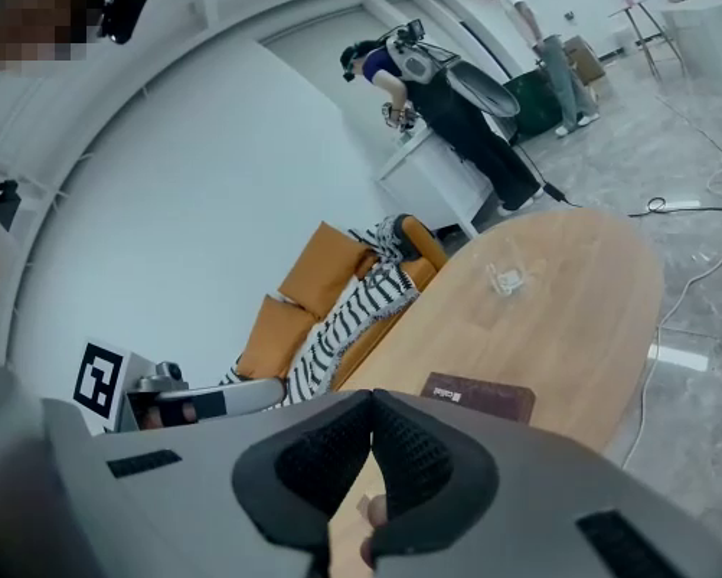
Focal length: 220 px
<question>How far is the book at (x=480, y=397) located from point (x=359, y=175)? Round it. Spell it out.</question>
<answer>One hundred seventy-one centimetres</answer>
